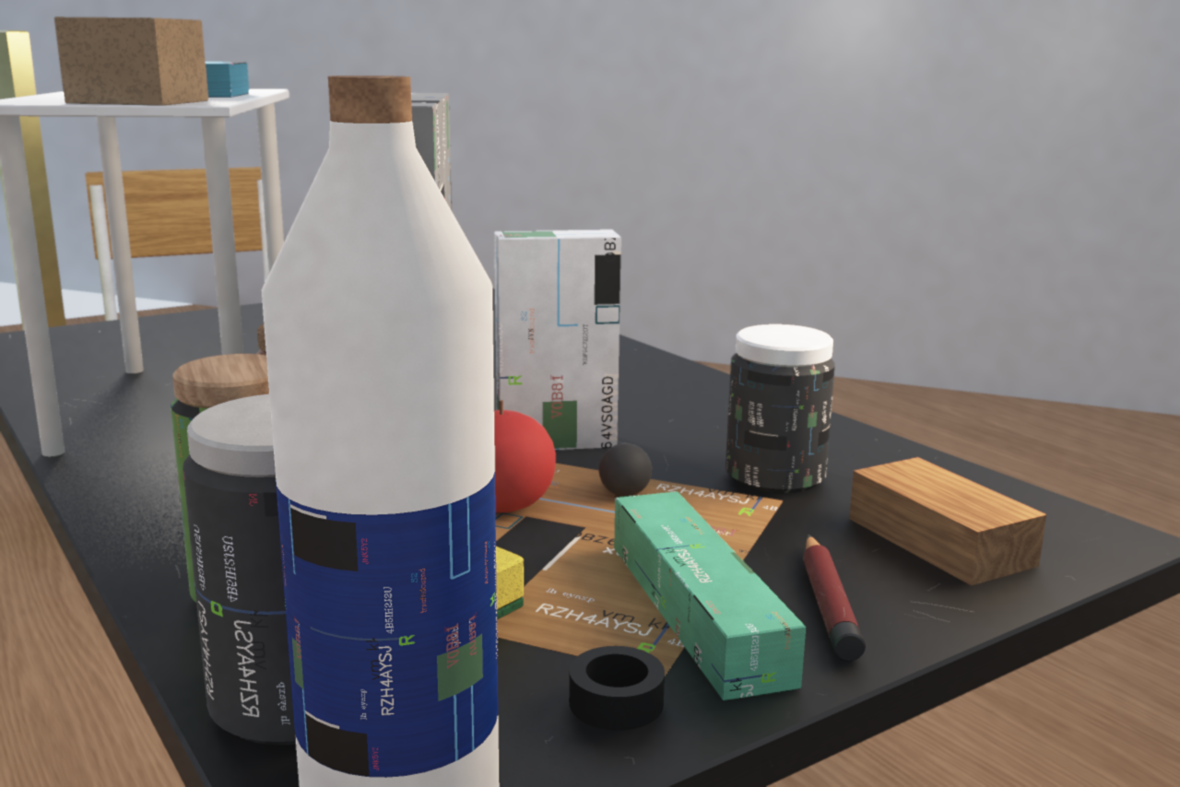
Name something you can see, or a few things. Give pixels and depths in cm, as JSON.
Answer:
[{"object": "block", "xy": [948, 520], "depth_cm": 71.7}]

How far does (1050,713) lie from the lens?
2.029m

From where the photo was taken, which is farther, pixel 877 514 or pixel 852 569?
pixel 877 514

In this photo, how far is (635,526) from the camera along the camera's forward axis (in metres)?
0.700

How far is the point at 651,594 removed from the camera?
26.73 inches

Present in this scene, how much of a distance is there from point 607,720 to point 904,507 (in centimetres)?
29.7

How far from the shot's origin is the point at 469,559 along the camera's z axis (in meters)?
0.443

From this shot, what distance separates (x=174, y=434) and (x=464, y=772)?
28.2 centimetres

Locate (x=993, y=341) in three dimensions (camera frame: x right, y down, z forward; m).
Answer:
(1.391, -0.180, 3.855)

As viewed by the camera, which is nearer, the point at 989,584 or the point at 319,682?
the point at 319,682

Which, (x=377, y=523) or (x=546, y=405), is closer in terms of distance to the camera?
(x=377, y=523)

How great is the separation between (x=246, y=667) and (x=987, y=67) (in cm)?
362.8

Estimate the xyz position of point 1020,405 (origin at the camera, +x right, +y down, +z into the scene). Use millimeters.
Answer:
(1458, 42, 3782)

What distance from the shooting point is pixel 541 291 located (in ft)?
2.914

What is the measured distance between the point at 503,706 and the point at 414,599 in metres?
0.164

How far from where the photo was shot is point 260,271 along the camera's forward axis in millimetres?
4893

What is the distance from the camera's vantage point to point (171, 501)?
0.818 m

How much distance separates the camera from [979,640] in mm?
640
